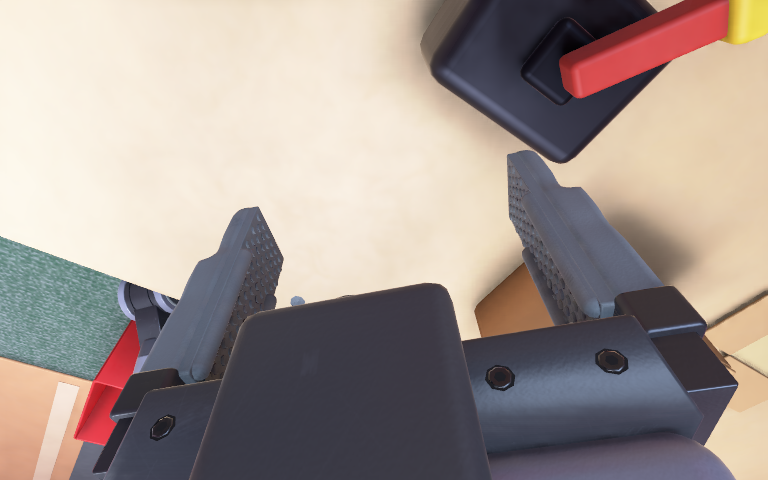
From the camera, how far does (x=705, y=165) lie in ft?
0.97

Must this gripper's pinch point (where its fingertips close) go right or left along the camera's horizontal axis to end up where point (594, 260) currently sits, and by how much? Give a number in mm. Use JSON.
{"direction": "right", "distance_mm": 49}

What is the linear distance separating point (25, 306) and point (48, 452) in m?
1.12

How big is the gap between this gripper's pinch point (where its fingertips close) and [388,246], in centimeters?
17.7

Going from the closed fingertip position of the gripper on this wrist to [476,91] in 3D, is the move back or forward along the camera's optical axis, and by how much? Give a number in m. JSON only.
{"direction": "forward", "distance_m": 0.036}

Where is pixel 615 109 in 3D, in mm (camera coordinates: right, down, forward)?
(117, -66, 202)

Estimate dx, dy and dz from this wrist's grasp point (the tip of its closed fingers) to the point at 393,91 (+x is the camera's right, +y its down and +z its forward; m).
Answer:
(0.005, -0.084, 0.099)

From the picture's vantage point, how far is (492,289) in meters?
0.37

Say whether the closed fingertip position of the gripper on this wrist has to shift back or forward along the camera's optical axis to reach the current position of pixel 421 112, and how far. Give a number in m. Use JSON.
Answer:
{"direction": "forward", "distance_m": 0.108}

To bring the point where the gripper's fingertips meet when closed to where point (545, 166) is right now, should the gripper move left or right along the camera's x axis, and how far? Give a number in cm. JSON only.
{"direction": "right", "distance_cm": 5.3}

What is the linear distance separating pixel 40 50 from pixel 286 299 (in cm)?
24.2

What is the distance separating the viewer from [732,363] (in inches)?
17.22

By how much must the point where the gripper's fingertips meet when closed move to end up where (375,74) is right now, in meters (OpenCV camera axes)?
(-0.006, -0.092, 0.092)

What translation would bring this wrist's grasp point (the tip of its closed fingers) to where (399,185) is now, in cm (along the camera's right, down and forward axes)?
(1.1, -2.9, 14.1)

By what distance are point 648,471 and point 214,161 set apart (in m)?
0.29

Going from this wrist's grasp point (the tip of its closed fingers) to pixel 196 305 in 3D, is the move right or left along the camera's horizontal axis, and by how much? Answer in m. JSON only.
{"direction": "left", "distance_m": 0.054}

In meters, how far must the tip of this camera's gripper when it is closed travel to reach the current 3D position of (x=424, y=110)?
0.13

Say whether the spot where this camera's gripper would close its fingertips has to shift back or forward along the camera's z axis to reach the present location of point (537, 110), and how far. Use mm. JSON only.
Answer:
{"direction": "forward", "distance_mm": 43}

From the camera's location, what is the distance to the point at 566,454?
5.5 cm

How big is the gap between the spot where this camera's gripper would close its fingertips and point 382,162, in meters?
0.14
